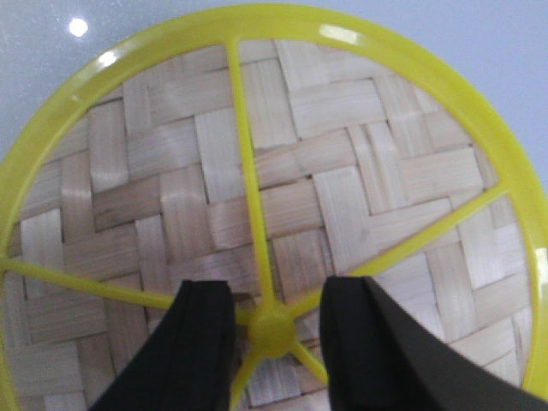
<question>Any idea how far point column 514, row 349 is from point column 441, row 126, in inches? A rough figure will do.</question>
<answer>3 in</answer>
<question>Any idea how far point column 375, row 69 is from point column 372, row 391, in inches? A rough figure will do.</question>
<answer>5 in</answer>
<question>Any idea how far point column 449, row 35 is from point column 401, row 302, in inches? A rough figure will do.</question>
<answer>5 in</answer>
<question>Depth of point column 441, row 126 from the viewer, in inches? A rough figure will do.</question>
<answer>6 in</answer>
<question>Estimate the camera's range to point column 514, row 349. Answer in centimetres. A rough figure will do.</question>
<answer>15 cm</answer>
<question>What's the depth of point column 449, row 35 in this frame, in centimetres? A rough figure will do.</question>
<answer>18 cm</answer>
